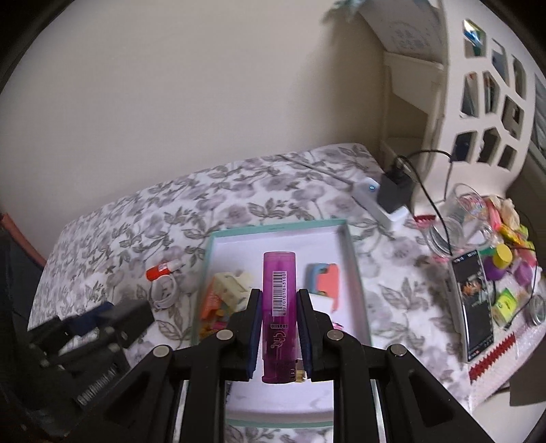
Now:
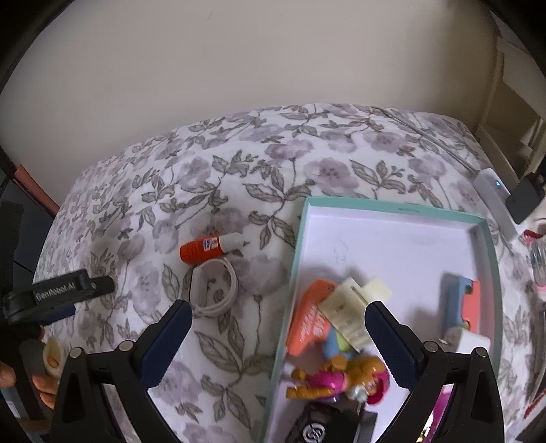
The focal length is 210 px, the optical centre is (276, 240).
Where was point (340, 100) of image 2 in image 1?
[251, 156]
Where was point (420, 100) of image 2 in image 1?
[318, 137]
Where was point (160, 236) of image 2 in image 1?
[134, 268]
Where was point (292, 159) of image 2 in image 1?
[212, 209]
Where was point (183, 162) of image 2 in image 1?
[145, 217]
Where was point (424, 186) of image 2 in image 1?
[301, 209]
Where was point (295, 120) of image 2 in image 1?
[217, 178]
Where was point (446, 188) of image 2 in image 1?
[321, 205]
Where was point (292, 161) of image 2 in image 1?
[211, 210]
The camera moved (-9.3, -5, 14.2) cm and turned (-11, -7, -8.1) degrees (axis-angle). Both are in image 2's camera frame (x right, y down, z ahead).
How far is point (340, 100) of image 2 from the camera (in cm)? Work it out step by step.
Same point in image 1: (251, 156)
Lens distortion: too large to triangulate
Depth ≈ 34.3 cm
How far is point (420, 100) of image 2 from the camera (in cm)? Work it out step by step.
Same point in image 1: (318, 137)
Lens distortion: too large to triangulate
Depth ≈ 29.6 cm
